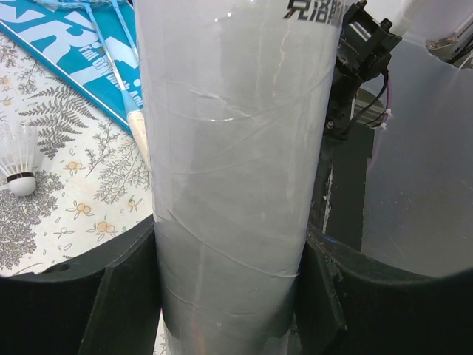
Tell me the distance from the viewpoint to the floral cloth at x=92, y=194. [centimeters]
Somewhere near 35.6 centimetres.
Determine if the end effector, advanced 9 centimetres along its pointing direction, would still be short of the white shuttlecock.
Yes
My fingers vs the floral cloth: how far apart, left to right in centimeters?
Something like 17.0 centimetres to the left.
Is the white shuttlecock located on the left relative to the gripper in this image?
Yes
